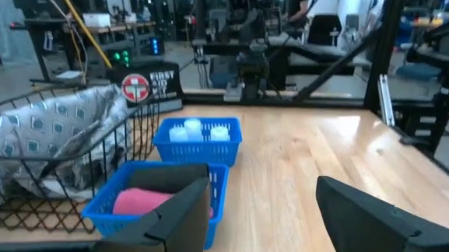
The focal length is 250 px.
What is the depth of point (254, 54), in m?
0.708
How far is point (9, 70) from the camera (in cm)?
348.3
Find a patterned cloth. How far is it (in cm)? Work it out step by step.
Location: (54, 129)
Edge pixels: (52, 98), (63, 196)
Size in the image = sqrt((63 - 52)**2 + (196 - 98)**2) = 99 px
Physical size ~ 14.2 cm
Distance = focal length * physical size / size in the image = 250 * 14.2 / 99 = 35.9 cm
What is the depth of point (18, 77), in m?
3.206
